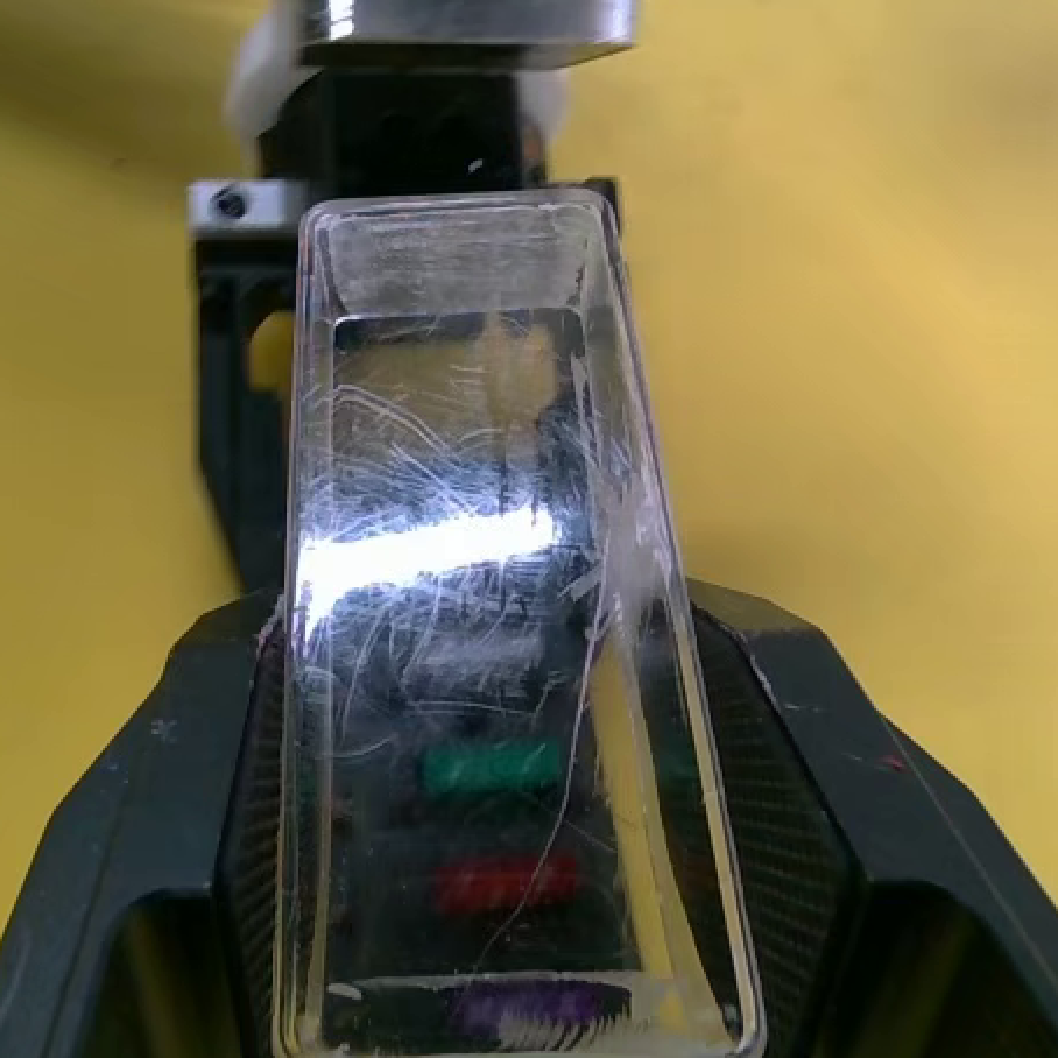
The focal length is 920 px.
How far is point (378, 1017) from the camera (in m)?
0.075
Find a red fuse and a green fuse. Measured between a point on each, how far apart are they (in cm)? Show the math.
Red fuse: pixel (490, 882), depth ≈ 8.1 cm
Green fuse: pixel (511, 765), depth ≈ 8.5 cm
Gap in the image plane ≈ 0.9 cm
Depth gap = 8.5 - 8.1 = 0.4 cm
Total distance = √(gap in the image plane² + depth gap²) = √(0.9² + 0.4²) = 1.0 cm
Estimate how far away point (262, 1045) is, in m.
0.068
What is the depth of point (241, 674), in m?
0.075
